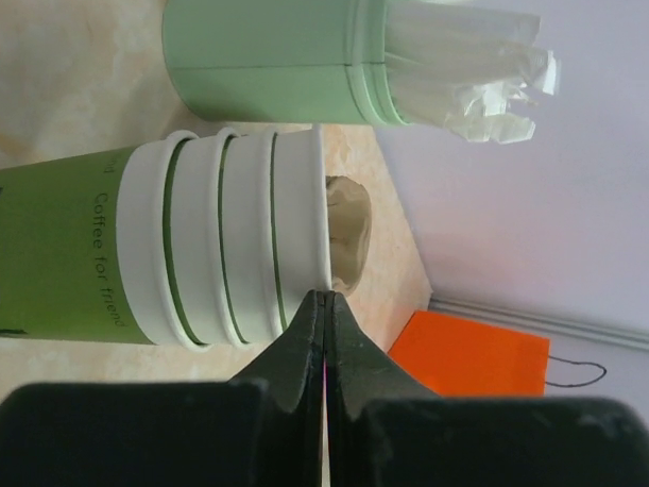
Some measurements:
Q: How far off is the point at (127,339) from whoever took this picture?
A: approx. 6.4 inches
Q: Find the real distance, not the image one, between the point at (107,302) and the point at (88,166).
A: approx. 1.9 inches
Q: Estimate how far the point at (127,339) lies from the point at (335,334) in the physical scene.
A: approx. 3.7 inches
